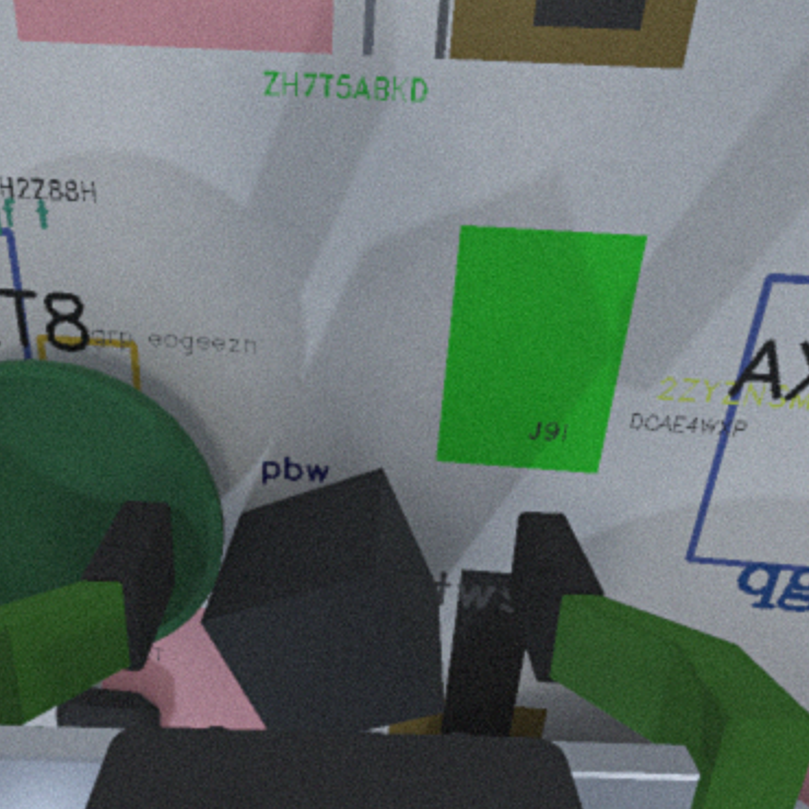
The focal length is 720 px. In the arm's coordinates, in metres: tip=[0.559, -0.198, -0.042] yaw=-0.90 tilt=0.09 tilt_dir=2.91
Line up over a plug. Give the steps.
Plug: at (108, 709)
Where the gripper would land: (351, 484)
Offset right in the image ≈ -0.071 m
Offset up in the image ≈ -0.080 m
Image right, in the arm's axes = (cos(yaw), sin(yaw)) = (cos(-0.90), sin(-0.90)) = (0.622, -0.783)
Image up, in the arm's axes = (-sin(yaw), cos(yaw)) = (0.783, 0.622)
Move = offset right * image right + offset up * image up = -0.071 * (0.622, -0.783) + (-0.080) * (0.783, 0.622) = (-0.107, 0.006) m
New position = tip + move = (0.559, -0.198) + (-0.107, 0.006) = (0.452, -0.192) m
Length of the move = sqrt((-0.107)^2 + 0.006^2) = 0.107 m
Lined up to begin with (within 0.02 m)? 0.107 >= 0.02, so no
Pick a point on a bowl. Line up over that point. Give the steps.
Bowl: at (42, 484)
Where the gripper would land: (351, 484)
Offset right in the image ≈ -0.082 m
Offset up in the image ≈ -0.004 m
Image right, in the arm's axes = (cos(yaw), sin(yaw)) = (cos(-0.90), sin(-0.90)) = (0.622, -0.783)
Image up, in the arm's axes = (-sin(yaw), cos(yaw)) = (0.783, 0.622)
Move = offset right * image right + offset up * image up = -0.082 * (0.622, -0.783) + (-0.004) * (0.783, 0.622) = (-0.054, 0.062) m
New position = tip + move = (0.559, -0.198) + (-0.054, 0.062) = (0.505, -0.136) m
Length of the move = sqrt((-0.054)^2 + 0.062^2) = 0.082 m
Lined up to begin with (within 0.02 m)? 0.082 >= 0.02, so no
